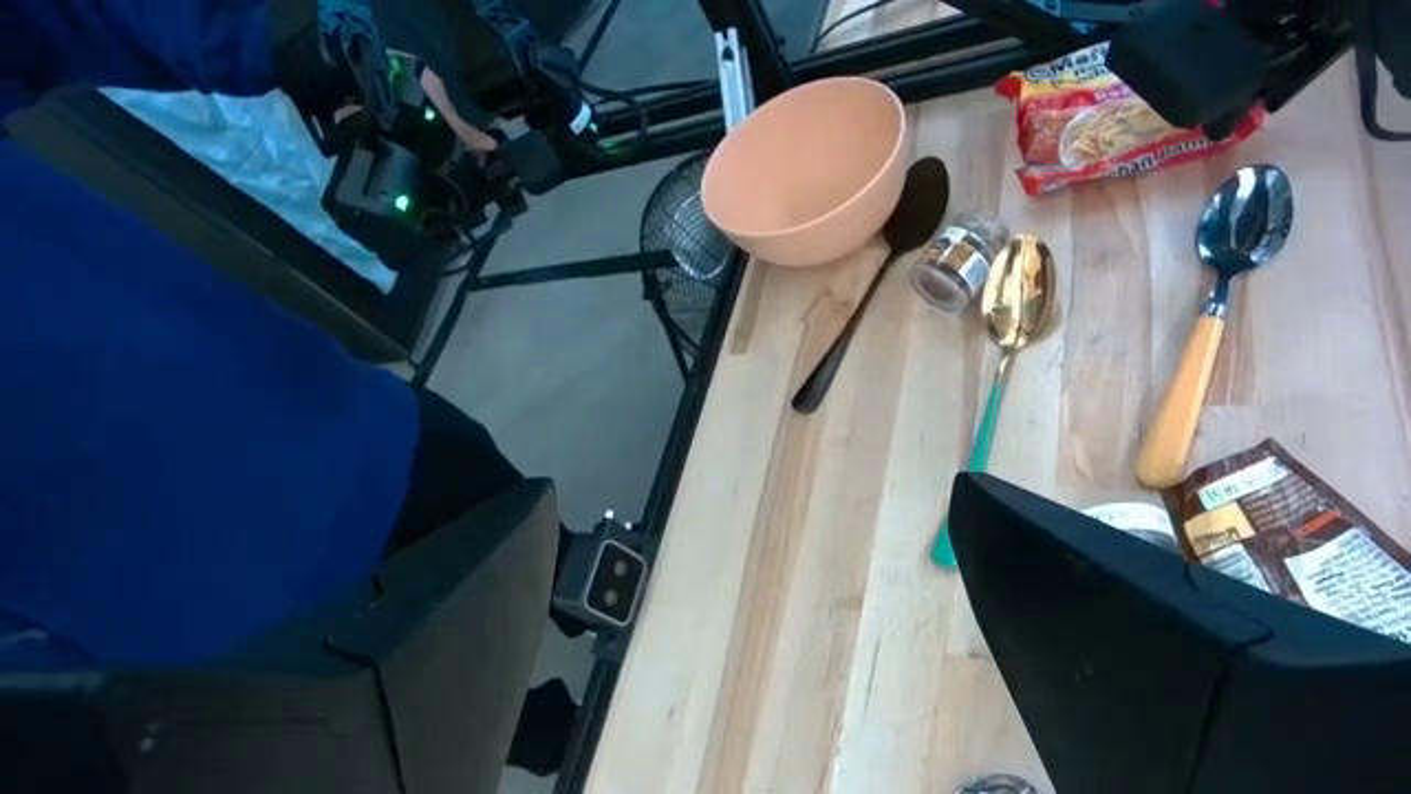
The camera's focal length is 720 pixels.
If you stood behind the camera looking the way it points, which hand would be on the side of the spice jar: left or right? Right
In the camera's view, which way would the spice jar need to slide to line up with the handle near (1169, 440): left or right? Right
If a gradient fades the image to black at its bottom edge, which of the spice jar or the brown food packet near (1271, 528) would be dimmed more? The brown food packet
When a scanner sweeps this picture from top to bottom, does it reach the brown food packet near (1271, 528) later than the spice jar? Yes
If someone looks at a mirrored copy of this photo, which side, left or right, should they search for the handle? Left
